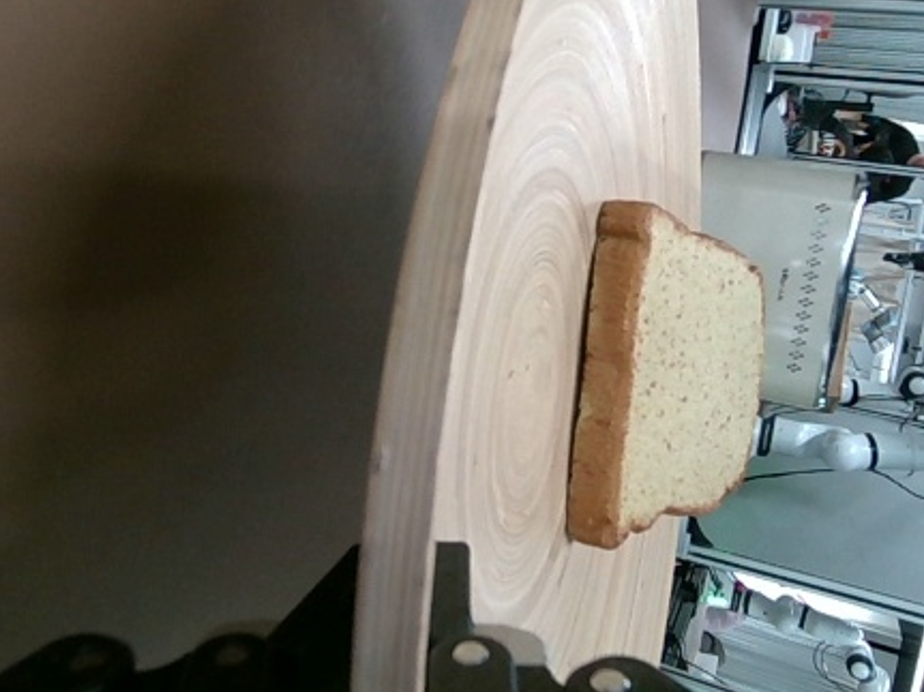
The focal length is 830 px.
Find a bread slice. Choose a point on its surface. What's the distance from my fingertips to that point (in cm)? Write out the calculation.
Where the fingertips would meet: pixel (398, 591), depth ≈ 16.4 cm
Bread slice: pixel (674, 311), depth ≈ 25.1 cm
Forward = object depth − fingertip depth = 25.1 − 16.4 = 8.7 cm
Right of the fingertips ≈ 7.8 cm
Down from the fingertips ≈ -5.2 cm
Total distance = √(forward² + right² + down²) = √(8.7² + 7.8² + (-5.2)²) = 12.8 cm
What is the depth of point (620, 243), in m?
0.23
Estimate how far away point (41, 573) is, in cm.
16.6
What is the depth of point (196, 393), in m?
0.20
